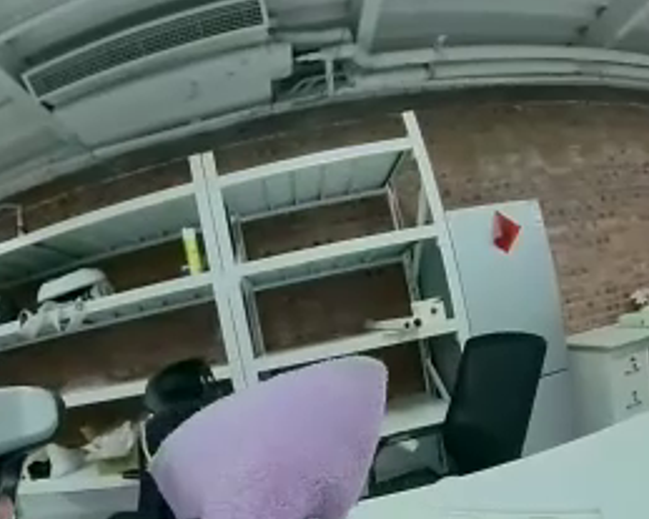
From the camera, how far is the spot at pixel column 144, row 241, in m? 2.215 m
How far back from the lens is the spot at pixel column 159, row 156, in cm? 243.0 cm
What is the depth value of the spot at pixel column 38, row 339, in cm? 206.5 cm
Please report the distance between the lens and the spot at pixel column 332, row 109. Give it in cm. 259.8 cm
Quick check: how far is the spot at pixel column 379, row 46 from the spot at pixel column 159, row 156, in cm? 169.0 cm
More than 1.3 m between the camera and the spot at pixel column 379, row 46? yep
